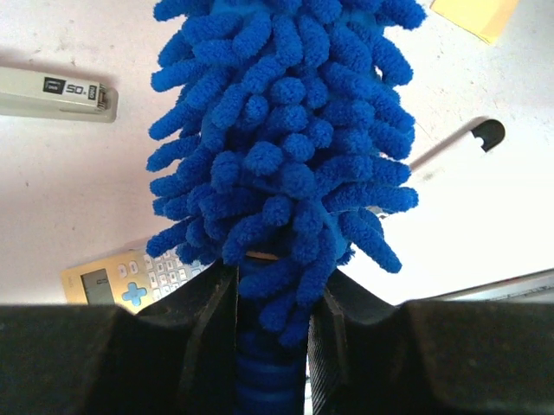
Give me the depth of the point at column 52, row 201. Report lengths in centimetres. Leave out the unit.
31.7

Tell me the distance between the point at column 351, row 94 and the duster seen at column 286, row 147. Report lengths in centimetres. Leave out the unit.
2.6

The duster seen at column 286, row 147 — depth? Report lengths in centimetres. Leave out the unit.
9.9

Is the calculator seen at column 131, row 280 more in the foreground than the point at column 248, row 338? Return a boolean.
false

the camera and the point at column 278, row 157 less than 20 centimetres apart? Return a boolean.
true

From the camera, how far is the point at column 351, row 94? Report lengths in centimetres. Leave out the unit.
10.3

